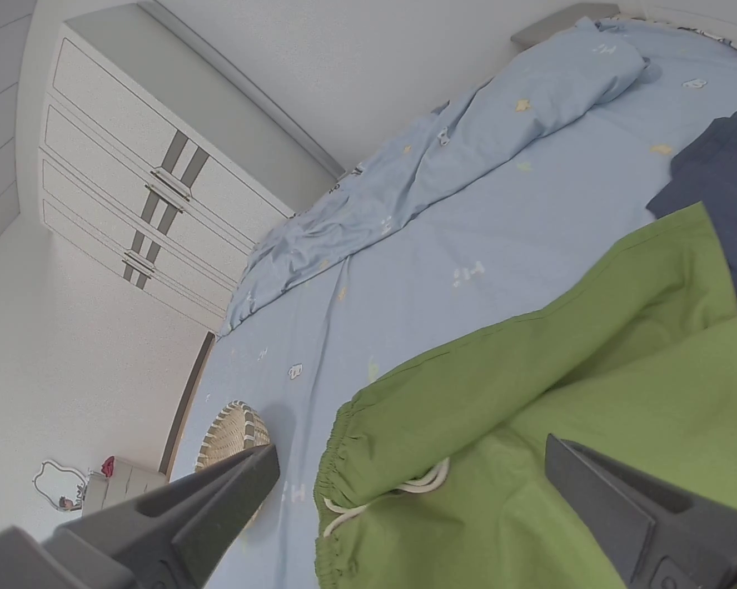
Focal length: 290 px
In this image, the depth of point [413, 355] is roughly 0.385 m.
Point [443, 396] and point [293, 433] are 0.311 m apart.
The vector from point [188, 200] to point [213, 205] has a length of 0.143 m.
